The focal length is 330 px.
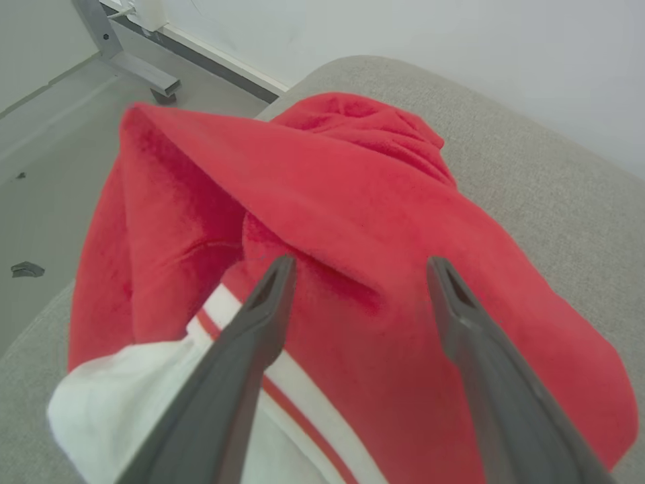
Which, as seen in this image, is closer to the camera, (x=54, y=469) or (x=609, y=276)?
(x=54, y=469)

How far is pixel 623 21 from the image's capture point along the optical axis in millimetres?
306

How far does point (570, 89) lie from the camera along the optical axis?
379 millimetres

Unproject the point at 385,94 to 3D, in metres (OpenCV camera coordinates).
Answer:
(0.058, -0.136, 0.296)

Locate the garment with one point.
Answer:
[350, 175]

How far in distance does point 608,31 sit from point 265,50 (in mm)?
523

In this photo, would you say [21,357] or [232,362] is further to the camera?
[21,357]

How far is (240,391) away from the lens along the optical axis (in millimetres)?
66

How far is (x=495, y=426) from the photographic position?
5.8 cm

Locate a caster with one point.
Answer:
[162, 98]

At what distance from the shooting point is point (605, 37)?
32.5 centimetres

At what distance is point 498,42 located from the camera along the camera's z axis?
390 millimetres

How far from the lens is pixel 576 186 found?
24.2 cm

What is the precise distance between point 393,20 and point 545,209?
0.36 metres

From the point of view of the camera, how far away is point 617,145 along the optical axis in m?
0.39

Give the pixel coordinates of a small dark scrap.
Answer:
(26,270)

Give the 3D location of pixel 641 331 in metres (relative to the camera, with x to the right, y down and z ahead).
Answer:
(0.204, 0.057, 0.180)

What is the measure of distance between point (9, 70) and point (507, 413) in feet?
2.84

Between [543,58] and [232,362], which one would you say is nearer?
[232,362]

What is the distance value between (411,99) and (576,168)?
0.514 ft
